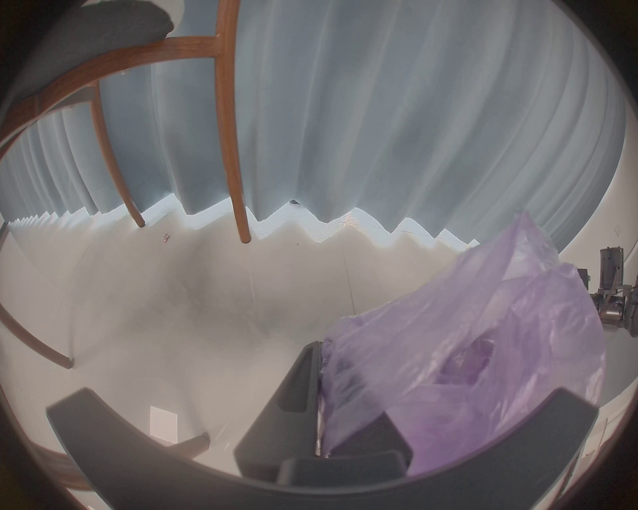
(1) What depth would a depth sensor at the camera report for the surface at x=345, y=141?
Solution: approx. 0.314 metres
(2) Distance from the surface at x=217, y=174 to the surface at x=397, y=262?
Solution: approx. 0.565 metres
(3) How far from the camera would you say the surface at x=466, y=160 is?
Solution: approx. 0.374 metres
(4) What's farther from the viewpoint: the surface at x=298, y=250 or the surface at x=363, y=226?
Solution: the surface at x=363, y=226
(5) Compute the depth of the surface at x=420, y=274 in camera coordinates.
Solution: approx. 0.491 metres
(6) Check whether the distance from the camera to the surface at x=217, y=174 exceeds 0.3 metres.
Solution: yes
